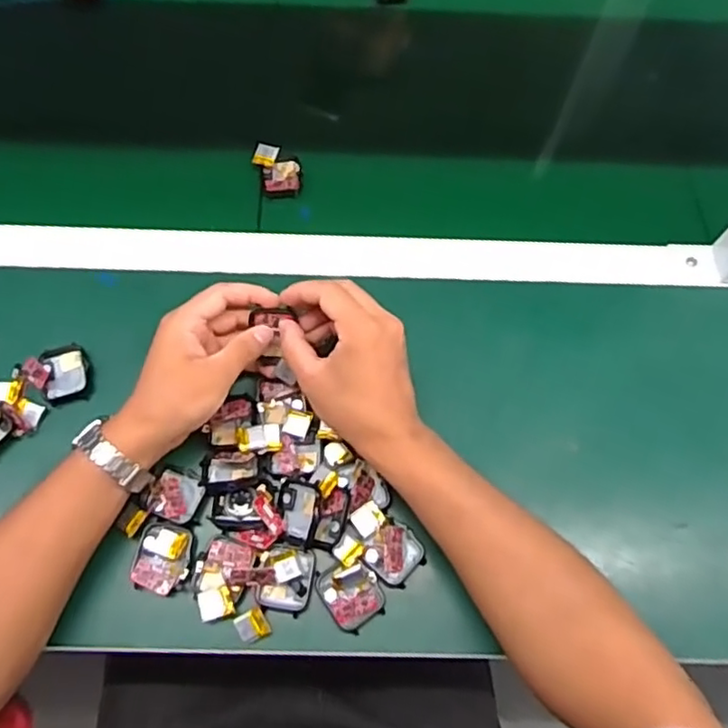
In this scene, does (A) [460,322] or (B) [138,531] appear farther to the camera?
(A) [460,322]

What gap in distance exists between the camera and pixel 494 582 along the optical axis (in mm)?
395

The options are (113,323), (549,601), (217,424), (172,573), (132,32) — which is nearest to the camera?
(549,601)

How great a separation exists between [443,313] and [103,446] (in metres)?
0.28

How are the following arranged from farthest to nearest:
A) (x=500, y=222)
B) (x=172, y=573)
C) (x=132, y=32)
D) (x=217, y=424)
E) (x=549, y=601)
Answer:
(x=132, y=32), (x=500, y=222), (x=217, y=424), (x=172, y=573), (x=549, y=601)

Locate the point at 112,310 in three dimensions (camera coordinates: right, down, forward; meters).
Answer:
(-0.210, -0.045, 0.525)

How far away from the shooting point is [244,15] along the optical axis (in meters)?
0.73

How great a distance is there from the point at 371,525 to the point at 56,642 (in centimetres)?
22.3

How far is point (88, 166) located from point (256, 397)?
0.36 metres

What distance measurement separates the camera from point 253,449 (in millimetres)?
460

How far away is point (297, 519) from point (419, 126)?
854 mm

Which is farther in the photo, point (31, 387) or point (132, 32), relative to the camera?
point (132, 32)

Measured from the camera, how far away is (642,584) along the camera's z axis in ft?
1.50

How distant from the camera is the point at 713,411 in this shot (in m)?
0.49

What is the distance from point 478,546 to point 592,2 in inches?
29.58

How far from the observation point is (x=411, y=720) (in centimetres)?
57.0

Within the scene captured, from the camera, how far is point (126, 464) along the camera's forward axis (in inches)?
16.51

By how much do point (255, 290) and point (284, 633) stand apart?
0.24 metres

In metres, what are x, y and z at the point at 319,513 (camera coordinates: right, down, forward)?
(-0.031, 0.105, 0.442)

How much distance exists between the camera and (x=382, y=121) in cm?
113.4

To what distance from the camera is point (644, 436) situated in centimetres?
48.6

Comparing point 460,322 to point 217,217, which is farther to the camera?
point 217,217

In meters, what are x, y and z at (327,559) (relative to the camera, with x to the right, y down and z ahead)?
(-0.027, 0.142, 0.456)
